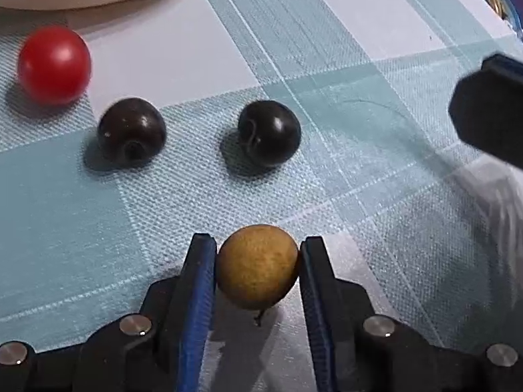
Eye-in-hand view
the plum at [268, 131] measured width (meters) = 0.03
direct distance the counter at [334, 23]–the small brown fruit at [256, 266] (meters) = 0.20
